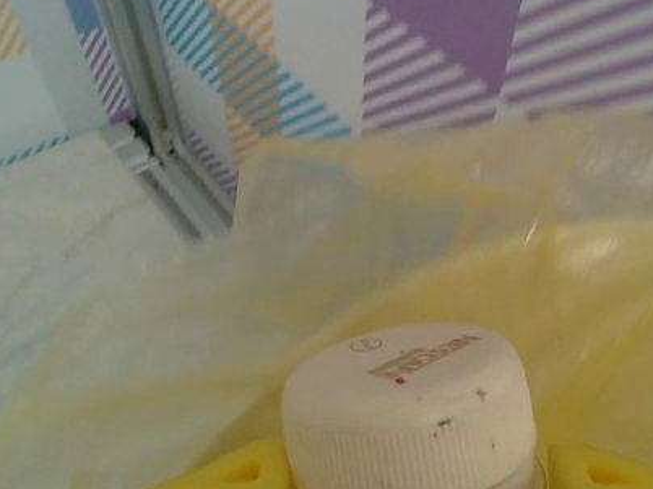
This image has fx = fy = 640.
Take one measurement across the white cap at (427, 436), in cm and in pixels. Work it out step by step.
Actual size ~ 3.0 cm
Edge pixels: (291, 464), (532, 416)
Apparent size = sqrt((532 - 291)**2 + (464 - 416)**2) = 246 px
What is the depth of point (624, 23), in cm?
19.9
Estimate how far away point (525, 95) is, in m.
0.248
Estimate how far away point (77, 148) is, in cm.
55.9
